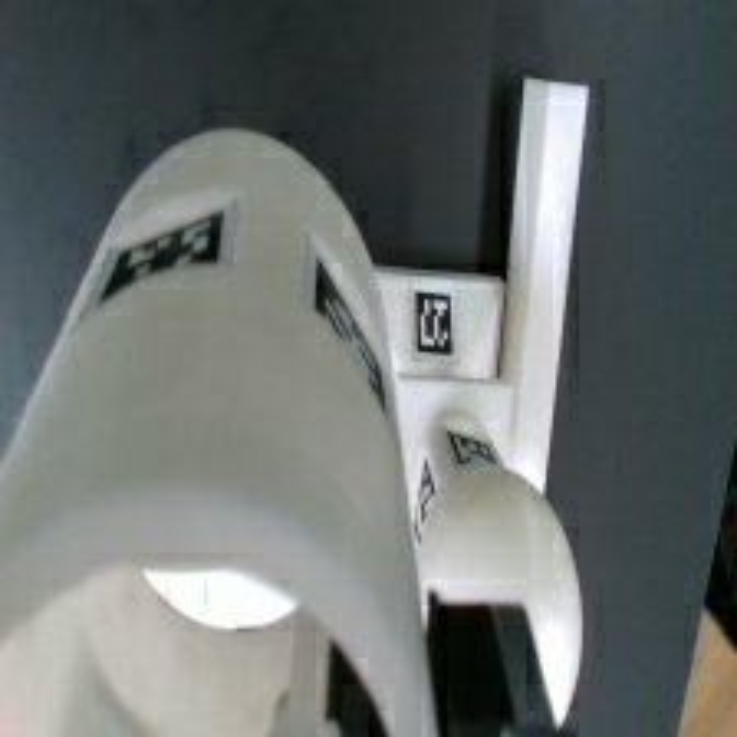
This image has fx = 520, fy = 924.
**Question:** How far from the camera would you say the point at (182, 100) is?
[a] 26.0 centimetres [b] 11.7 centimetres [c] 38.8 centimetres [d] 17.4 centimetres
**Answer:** [a] 26.0 centimetres

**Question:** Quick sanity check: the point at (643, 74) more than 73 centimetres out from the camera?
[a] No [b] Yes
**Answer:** [a] No

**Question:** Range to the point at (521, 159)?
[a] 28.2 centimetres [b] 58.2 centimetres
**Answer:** [a] 28.2 centimetres

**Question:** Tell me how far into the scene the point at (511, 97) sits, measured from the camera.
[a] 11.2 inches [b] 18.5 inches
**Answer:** [a] 11.2 inches

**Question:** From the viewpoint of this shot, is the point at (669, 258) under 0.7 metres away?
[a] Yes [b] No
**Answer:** [a] Yes

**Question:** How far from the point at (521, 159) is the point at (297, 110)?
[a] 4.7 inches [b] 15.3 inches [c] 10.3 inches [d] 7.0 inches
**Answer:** [a] 4.7 inches

